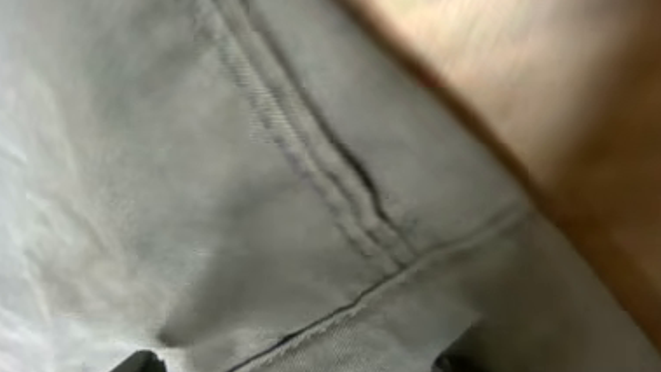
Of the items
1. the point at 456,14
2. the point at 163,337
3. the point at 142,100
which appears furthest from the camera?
the point at 163,337

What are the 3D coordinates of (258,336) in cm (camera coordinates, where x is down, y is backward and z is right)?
(3.0, -11.2, -1.4)

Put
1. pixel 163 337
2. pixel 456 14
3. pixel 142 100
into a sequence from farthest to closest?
1. pixel 163 337
2. pixel 142 100
3. pixel 456 14

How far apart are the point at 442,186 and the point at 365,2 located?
0.029 metres

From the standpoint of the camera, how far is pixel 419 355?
101 millimetres

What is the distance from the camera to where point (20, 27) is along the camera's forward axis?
105 millimetres

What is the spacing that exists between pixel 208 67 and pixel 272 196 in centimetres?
2.5

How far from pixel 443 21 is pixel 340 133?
0.90 inches

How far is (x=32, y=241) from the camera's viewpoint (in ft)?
0.418

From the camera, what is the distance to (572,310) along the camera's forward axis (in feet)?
0.284

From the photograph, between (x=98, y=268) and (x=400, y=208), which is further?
(x=98, y=268)

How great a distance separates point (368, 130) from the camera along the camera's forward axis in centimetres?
8.7

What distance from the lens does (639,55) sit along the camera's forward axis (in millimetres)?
71

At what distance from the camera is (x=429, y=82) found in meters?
0.081

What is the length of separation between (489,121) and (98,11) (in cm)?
6.8

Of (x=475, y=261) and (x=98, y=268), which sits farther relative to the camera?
(x=98, y=268)

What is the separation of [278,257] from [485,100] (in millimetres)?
47

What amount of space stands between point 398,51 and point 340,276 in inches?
1.60

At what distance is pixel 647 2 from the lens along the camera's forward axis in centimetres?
6.8

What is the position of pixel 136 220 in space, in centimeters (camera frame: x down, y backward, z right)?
(0.7, -11.4, -4.0)

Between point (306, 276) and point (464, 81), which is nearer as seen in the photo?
point (464, 81)

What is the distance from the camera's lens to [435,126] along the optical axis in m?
0.083

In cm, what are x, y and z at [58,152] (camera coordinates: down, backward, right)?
(-0.7, -11.5, -5.7)
